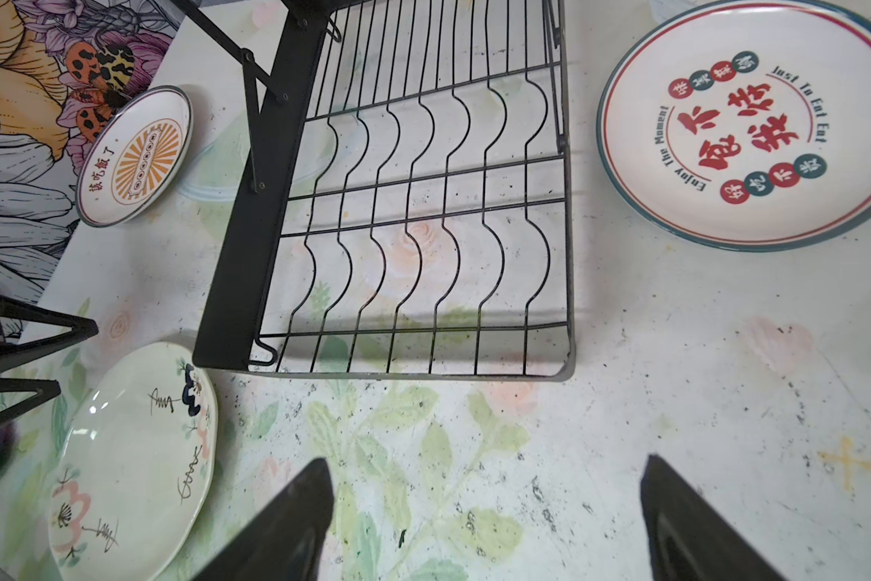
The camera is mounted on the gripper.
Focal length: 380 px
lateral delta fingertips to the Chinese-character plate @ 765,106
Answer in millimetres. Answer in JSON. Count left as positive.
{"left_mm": -214}
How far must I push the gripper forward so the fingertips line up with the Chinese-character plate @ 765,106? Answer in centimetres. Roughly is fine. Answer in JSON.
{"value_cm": 24}
